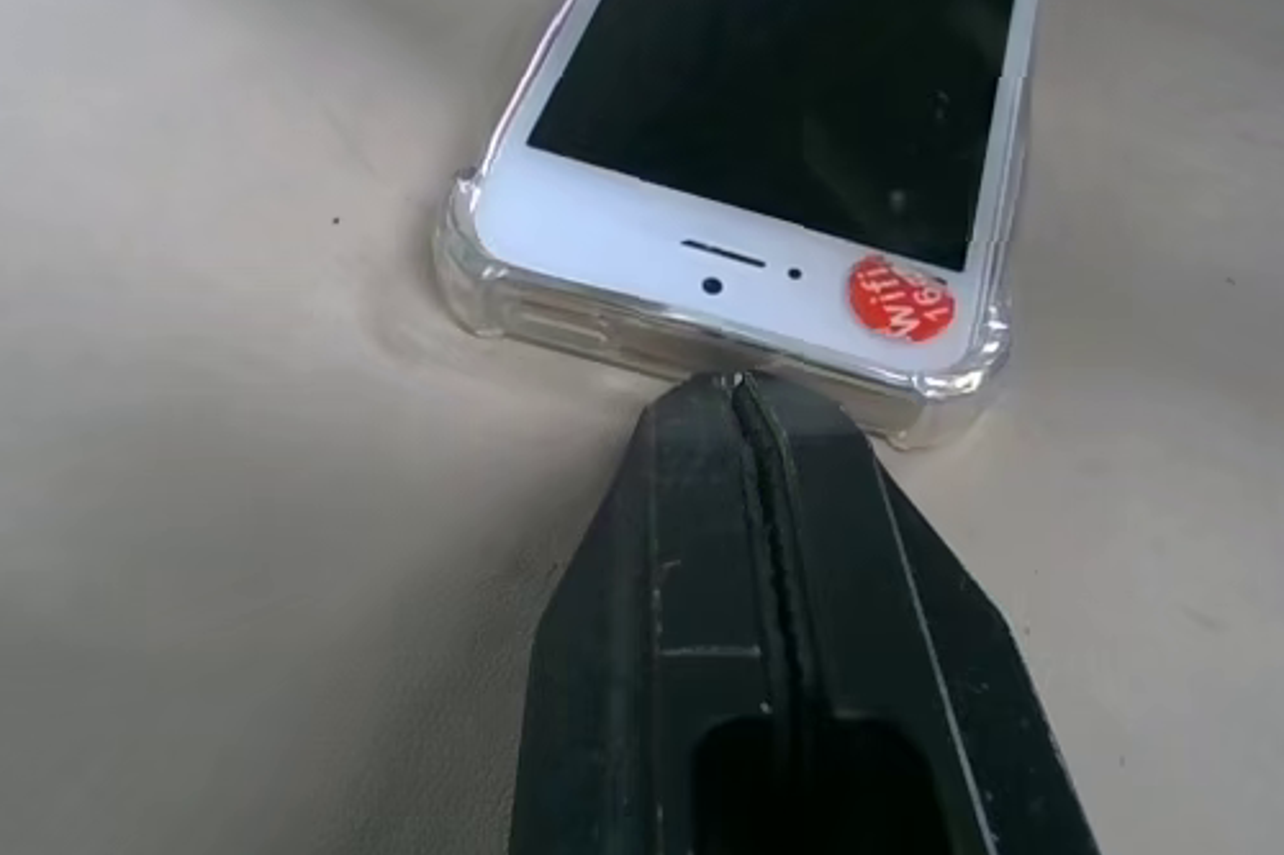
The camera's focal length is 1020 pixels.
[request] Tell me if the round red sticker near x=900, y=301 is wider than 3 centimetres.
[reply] no
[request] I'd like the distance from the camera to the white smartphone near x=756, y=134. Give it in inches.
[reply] Depth: 4.6 inches.
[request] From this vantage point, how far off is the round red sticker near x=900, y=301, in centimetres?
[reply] 10.7 centimetres from the camera.
